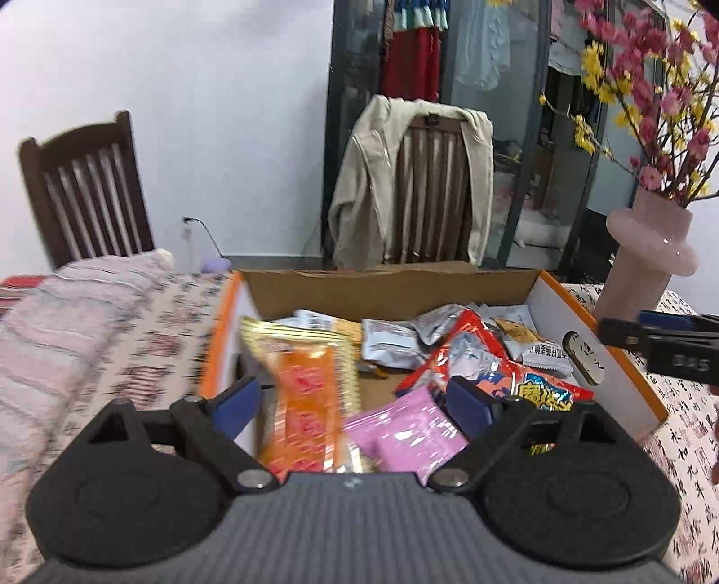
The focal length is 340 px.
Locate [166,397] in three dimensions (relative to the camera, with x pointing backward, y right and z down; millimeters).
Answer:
(-236, -153, 81)

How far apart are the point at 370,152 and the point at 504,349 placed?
77.1cm

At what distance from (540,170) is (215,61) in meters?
3.228

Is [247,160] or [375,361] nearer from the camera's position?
[375,361]

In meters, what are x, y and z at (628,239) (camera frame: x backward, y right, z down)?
(-0.282, 0.312, -0.067)

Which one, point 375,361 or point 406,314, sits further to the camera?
point 406,314

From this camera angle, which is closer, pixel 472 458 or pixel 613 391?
pixel 472 458

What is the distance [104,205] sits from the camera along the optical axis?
2.086ft

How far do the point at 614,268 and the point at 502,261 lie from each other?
172.0 cm

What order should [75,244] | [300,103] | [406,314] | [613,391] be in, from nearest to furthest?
1. [613,391]
2. [406,314]
3. [75,244]
4. [300,103]

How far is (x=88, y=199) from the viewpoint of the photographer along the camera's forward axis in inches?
22.27

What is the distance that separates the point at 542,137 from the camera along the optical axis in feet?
9.445

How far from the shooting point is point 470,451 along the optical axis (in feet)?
0.227

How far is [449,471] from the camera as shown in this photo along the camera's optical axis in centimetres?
6.2

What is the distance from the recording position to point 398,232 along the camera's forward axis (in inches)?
41.78

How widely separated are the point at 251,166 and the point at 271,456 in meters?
1.490

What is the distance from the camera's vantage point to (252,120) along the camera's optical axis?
4.282 ft

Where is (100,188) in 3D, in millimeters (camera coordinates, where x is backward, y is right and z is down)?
(-607, -611, -266)

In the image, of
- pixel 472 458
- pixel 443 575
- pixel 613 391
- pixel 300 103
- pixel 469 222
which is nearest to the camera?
pixel 443 575

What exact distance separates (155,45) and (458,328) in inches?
47.22

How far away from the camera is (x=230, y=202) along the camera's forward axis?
1484 mm

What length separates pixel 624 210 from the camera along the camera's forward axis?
0.300 meters

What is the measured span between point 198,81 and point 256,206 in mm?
670
